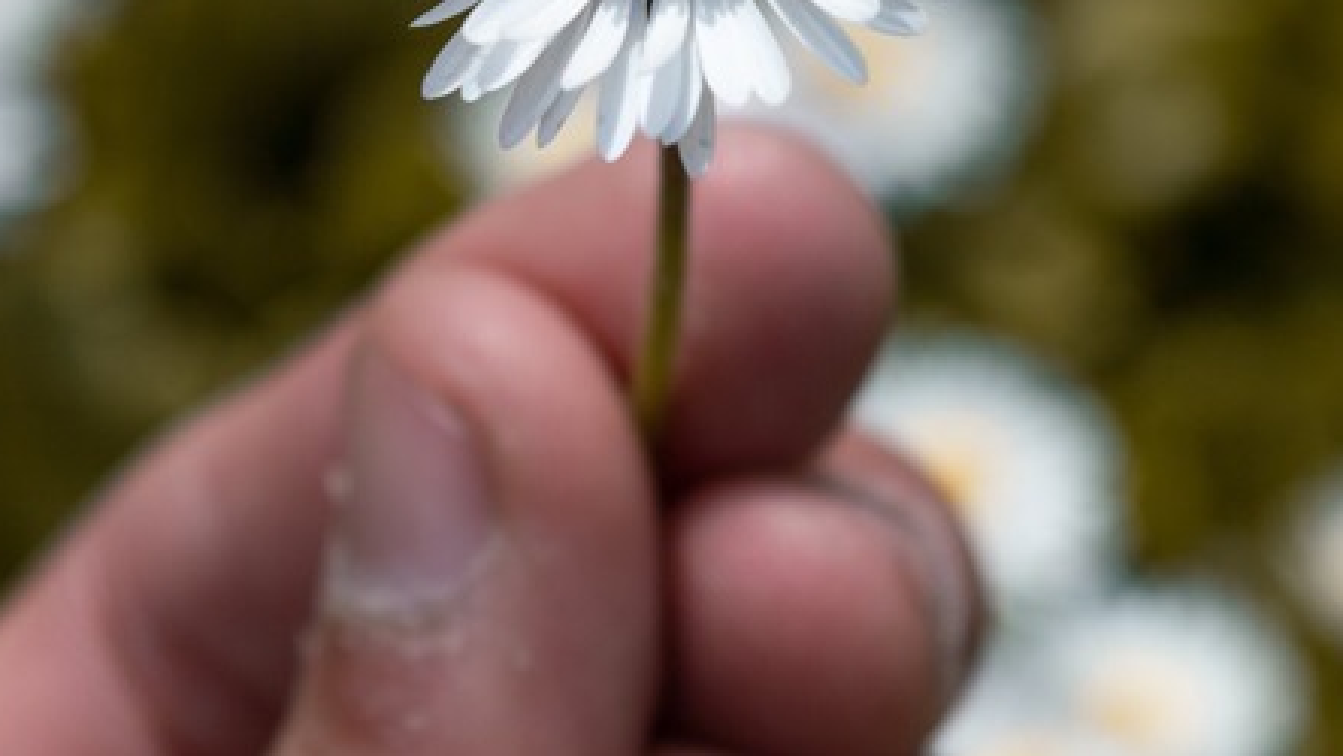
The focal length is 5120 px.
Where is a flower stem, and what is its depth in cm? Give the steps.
Position in the image: (663, 300)
Edge pixels: (648, 443), (679, 149)
Span in pixels = √((679 - 648)² + (443 - 149)²) = 296 px
Real span ≈ 1.2 cm
Depth = focal length × real span / span in pixels = 5120 × 1.2 / 296 = 20.8 cm
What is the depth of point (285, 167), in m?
0.35
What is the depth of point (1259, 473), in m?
0.33
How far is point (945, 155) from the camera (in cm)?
33.7
